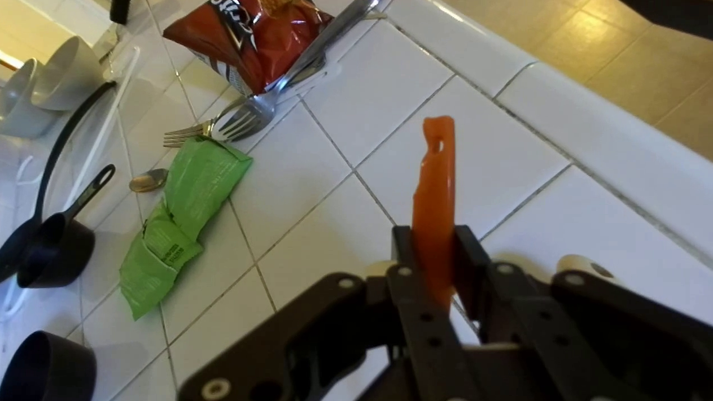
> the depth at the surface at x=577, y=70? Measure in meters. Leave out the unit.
1.334
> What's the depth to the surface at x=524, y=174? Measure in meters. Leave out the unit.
0.252
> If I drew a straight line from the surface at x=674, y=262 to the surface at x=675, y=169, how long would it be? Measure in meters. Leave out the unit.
0.049
